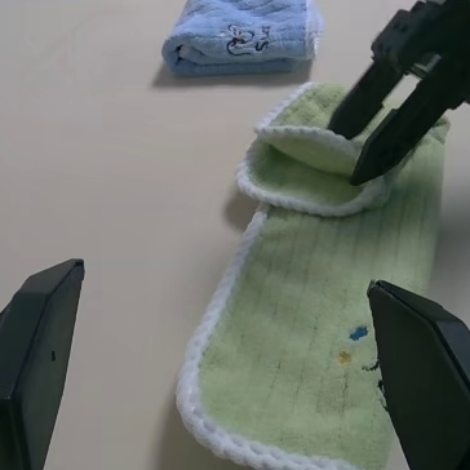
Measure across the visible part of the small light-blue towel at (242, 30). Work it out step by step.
Physical size ~ 13.5 cm
Edge pixels: (173, 30), (320, 30)
Size in pixels = 320 - 173 = 147 px
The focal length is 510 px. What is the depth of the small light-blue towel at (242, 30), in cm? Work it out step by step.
Depth = focal length * physical size / size in pixels = 510 * 13.5 / 147 = 46.8 cm
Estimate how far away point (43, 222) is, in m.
0.379
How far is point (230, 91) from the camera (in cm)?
46.6
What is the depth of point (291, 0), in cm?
48.3
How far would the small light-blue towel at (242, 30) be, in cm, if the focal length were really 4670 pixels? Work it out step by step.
Depth = focal length * physical size / size in pixels = 4670 * 13.5 / 147 = 428.9 cm
